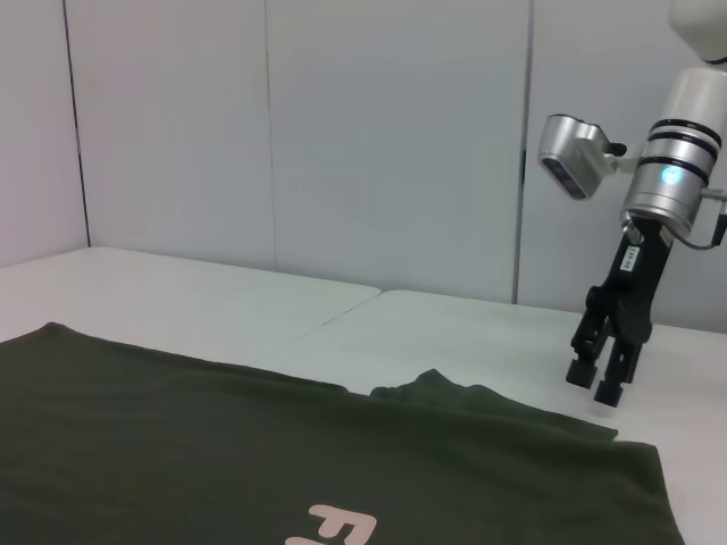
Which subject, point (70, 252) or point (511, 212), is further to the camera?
point (70, 252)

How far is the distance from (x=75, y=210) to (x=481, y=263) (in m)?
0.71

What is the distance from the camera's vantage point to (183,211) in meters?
1.14

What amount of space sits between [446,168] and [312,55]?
0.810ft

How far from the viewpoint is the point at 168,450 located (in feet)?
1.73

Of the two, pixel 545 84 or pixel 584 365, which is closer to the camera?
pixel 584 365

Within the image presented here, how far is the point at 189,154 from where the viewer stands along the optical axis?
109.9cm

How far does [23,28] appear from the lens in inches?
41.86

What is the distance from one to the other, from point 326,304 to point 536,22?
429mm

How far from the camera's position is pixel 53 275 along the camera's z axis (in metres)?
1.05

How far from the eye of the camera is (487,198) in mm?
897

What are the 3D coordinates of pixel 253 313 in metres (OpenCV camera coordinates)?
(-0.128, 0.046, 0.871)

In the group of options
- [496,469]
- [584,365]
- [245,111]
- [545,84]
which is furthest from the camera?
[245,111]

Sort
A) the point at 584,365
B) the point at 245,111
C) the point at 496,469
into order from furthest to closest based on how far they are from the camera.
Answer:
the point at 245,111
the point at 584,365
the point at 496,469

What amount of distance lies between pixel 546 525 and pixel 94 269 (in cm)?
84.9

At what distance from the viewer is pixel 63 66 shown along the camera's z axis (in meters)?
1.13

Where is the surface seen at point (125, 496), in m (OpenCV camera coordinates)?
(-0.154, 0.147, 0.468)

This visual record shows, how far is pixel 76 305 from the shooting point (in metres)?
0.90

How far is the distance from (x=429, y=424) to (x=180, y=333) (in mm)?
369

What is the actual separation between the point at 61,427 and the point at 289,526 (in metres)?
0.24

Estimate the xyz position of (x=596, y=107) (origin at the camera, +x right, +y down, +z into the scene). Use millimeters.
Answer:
(280, -198, 811)

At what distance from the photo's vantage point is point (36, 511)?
0.45 metres
